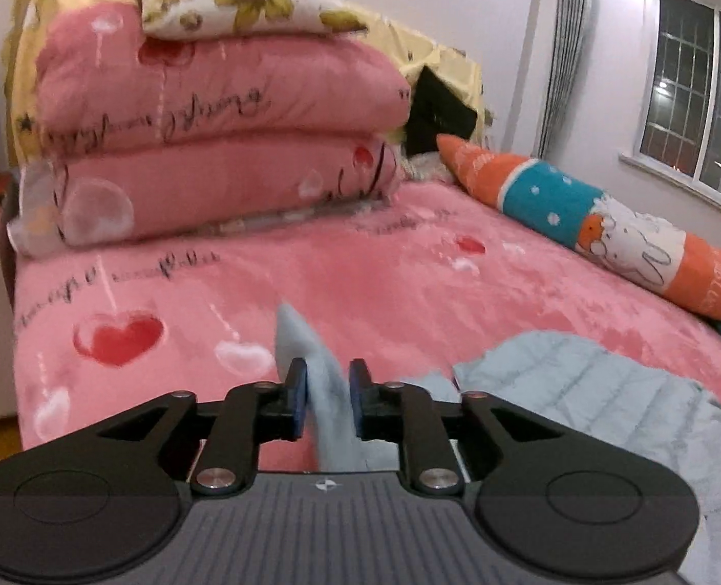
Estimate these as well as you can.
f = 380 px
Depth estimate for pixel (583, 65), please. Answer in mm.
1680

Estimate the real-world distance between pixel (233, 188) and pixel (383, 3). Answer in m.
1.140

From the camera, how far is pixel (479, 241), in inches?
28.3

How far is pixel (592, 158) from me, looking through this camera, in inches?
73.9

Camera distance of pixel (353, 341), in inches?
14.3

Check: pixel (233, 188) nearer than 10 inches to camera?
no

